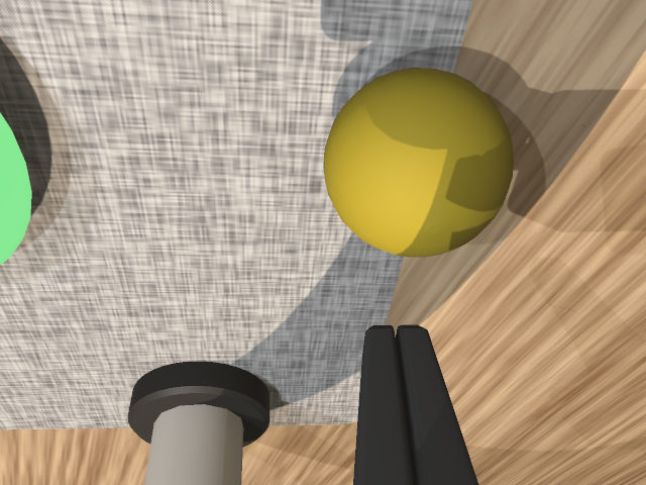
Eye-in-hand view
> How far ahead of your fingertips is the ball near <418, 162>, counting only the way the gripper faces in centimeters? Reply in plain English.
About 6.9cm along the axis.
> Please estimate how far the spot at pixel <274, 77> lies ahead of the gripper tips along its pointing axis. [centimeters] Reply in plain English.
Still 12.7cm.
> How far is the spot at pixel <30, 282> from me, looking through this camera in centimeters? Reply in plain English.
28.8cm from the camera.
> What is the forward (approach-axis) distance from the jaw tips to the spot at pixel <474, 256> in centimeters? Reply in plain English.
Still 13.0cm.
